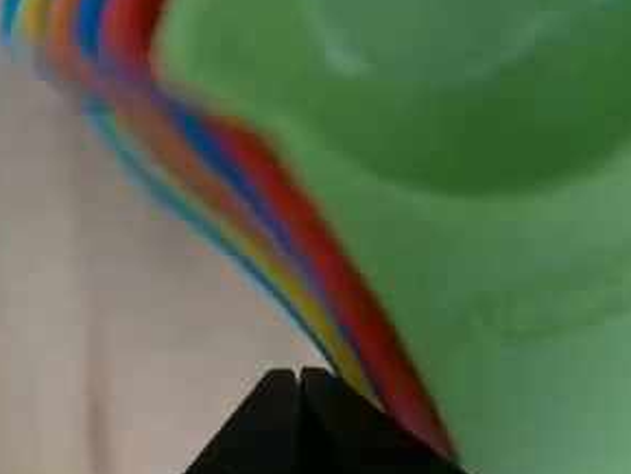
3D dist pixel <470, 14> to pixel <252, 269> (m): 0.064
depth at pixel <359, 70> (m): 0.137
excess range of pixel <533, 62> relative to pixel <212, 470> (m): 0.074
